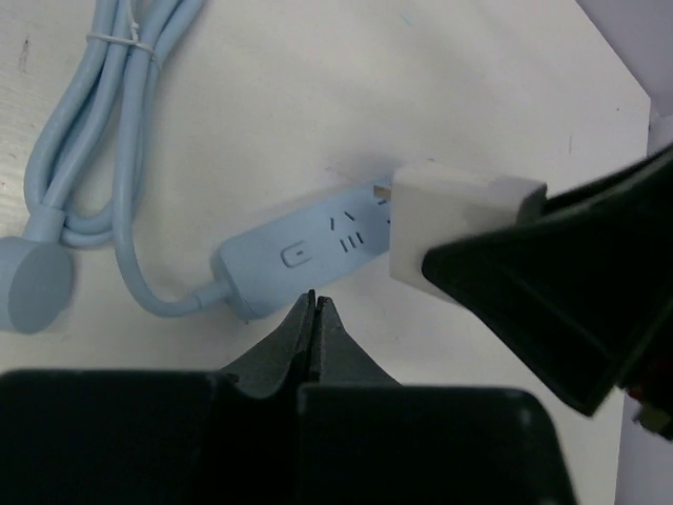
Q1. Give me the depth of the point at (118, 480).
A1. 2.9 cm

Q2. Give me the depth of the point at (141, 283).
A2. 17.1 cm

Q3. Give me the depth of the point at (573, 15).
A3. 47.7 cm

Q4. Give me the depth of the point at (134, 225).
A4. 20.1 cm

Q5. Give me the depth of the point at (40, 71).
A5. 17.7 cm

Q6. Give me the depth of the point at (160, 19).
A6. 19.6 cm

